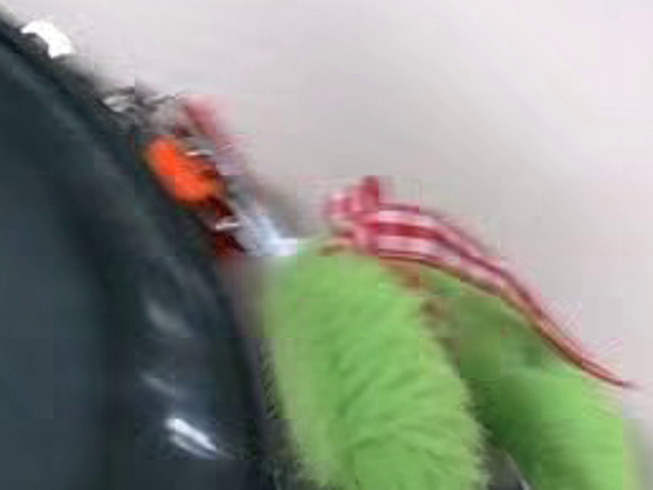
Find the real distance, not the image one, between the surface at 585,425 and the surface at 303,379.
roughly 3.5cm
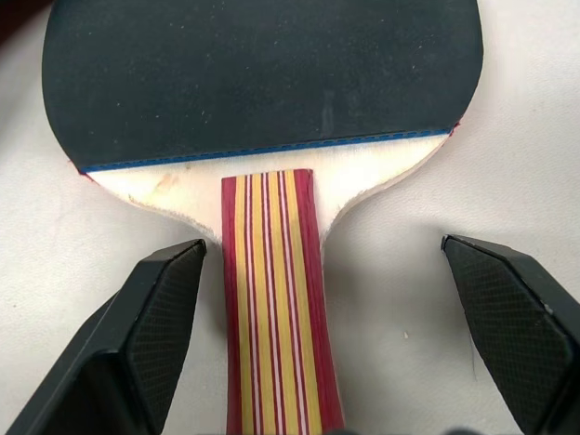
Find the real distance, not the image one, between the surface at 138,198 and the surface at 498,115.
roughly 11.8cm
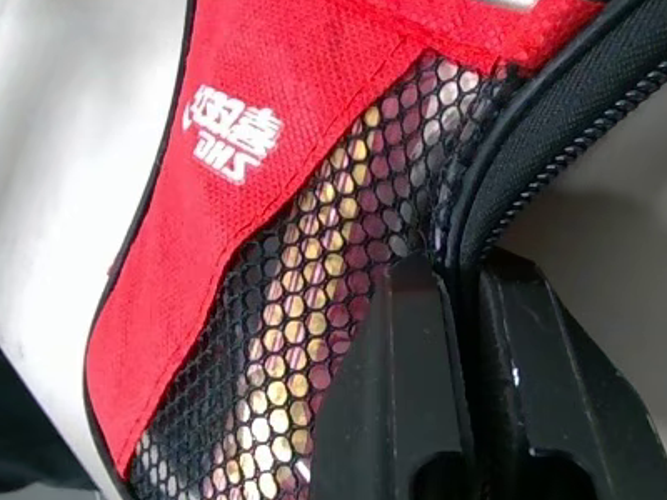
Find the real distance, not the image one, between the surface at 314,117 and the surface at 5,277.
roughly 21.2cm
